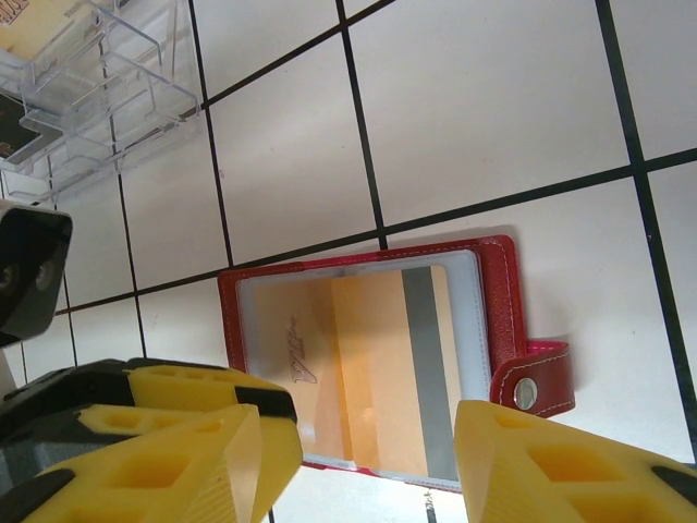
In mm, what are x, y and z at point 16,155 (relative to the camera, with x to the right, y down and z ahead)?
(-252, -84, 323)

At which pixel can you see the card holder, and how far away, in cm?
(503, 286), 16.2 cm

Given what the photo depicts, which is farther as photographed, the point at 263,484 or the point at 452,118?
the point at 452,118

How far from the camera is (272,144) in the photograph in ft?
0.748

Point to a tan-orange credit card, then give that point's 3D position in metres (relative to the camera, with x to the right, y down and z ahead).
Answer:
(376, 372), at (0.012, 0.046, 0.188)

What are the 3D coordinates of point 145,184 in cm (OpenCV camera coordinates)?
(-13.8, -5.5, 29.1)

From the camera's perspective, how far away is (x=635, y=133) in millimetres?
143

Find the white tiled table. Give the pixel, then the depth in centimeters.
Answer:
(490, 98), 16.8 centimeters

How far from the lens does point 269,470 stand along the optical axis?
12.6 cm

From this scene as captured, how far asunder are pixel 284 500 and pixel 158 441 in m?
0.189

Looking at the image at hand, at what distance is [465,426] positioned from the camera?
0.280 ft

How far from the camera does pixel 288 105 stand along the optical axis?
221 mm

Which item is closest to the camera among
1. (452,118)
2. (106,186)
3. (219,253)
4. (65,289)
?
(452,118)

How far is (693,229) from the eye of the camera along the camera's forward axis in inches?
5.34

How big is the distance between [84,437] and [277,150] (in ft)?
0.529

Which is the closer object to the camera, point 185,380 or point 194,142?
point 185,380

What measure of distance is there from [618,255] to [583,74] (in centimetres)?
6.5

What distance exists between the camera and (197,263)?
26.4cm

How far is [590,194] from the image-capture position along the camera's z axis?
0.494ft

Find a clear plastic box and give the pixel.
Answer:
(99, 76)

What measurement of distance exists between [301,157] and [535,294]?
0.421ft
